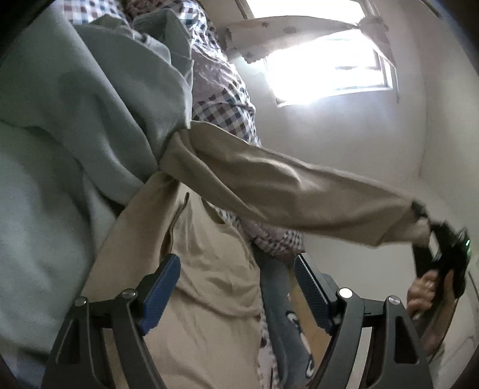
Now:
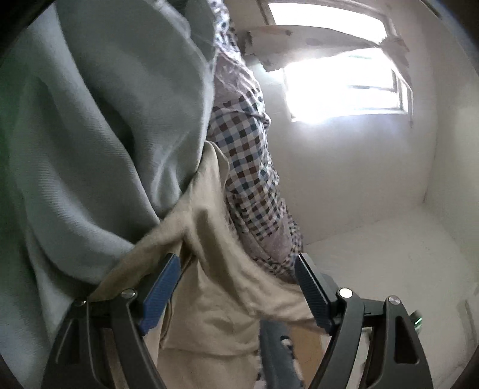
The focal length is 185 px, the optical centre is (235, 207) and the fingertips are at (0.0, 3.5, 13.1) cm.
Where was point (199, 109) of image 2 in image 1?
[182, 107]
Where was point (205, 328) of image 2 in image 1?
[205, 283]
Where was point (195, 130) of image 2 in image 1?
[181, 120]
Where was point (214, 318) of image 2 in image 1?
[215, 278]
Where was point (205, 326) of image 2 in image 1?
[206, 282]
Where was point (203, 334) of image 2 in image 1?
[203, 288]
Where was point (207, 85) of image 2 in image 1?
[186, 91]
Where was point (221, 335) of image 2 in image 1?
[222, 295]
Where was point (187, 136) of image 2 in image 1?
[176, 124]
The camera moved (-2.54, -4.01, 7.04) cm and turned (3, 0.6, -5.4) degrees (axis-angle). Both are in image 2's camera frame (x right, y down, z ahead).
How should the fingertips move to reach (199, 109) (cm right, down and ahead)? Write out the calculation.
Same point in image 1: (182, 107)
Lens distortion: too large to triangulate
Depth ≈ 11.8 cm
Right of the camera ≈ -2.6 cm
Down from the camera ≈ -7.1 cm
Offset = (right, down, depth) − fingertips = (-2.6, -7.1, 11.8) − (0.0, 3.5, 13.1) = (-2.6, -10.6, -1.3) cm
Would the fingertips close on that exact spot? no
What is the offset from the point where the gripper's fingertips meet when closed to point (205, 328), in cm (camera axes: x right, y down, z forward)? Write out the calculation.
Same point in image 1: (205, 283)
Lens distortion: too large to triangulate
Depth ≈ 25.8 cm
Right of the camera ≈ -5.1 cm
Down from the camera ≈ 20.1 cm
Offset = (right, down, depth) − fingertips = (-5.1, 20.1, 25.8) − (0.0, 3.5, 13.1) = (-5.1, 16.6, 12.7) cm
Would the fingertips close on that exact spot? no
